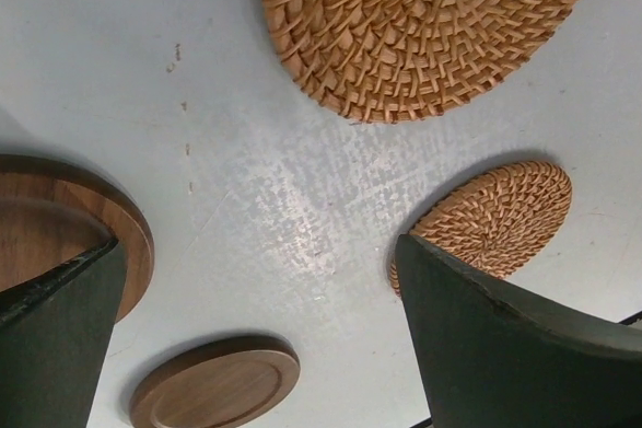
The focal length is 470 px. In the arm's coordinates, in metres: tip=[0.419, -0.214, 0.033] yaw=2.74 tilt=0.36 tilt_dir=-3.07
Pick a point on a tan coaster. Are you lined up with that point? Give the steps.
Tan coaster: pixel (416, 4)
Spot straight below the gripper: (240, 201)
Gap right in the picture ≈ 0.050 m
Gap up in the picture ≈ 0.065 m
Picture right, in the arm's axes = (cos(yaw), sin(yaw)) = (cos(2.74), sin(2.74)) = (-0.920, 0.391)
Picture up, in the arm's axes = (-sin(yaw), cos(yaw)) = (-0.391, -0.920)
Move = gap right · picture right + gap up · picture up = 0.050 · (-0.920, 0.391) + 0.065 · (-0.391, -0.920) = (-0.071, -0.040) m
Goal = tip + move = (0.419, -0.214) + (-0.071, -0.040) = (0.348, -0.254) m
Distance to move = √((-0.071)² + (-0.040)²) = 0.081 m
Lined up (within 0.02 m)? 0.081 ≥ 0.02, so no
